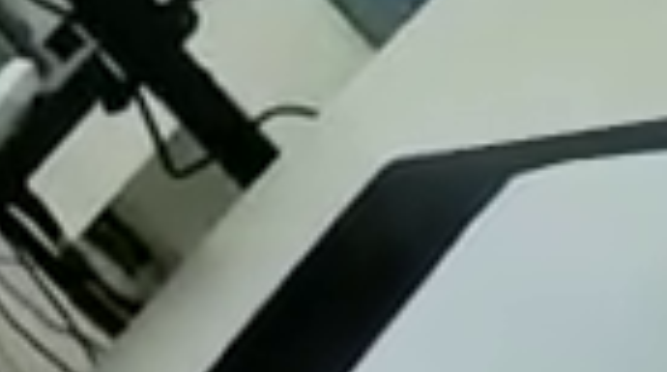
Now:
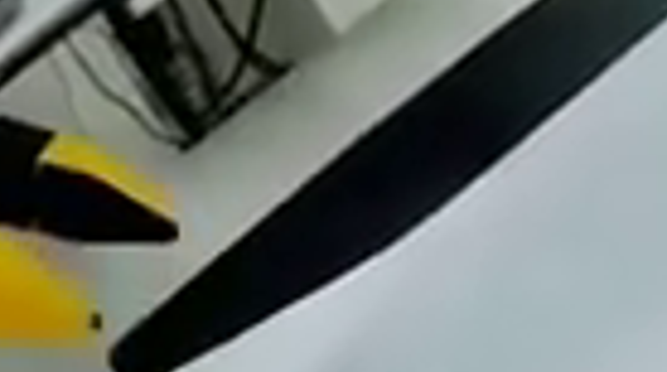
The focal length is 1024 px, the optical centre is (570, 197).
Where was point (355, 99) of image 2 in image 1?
out of view
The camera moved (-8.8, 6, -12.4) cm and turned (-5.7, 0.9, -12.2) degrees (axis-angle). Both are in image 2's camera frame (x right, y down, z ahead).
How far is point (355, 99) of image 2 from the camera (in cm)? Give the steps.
In image 1: out of view, so can't triangulate
Depth by eye: about 51.2 cm
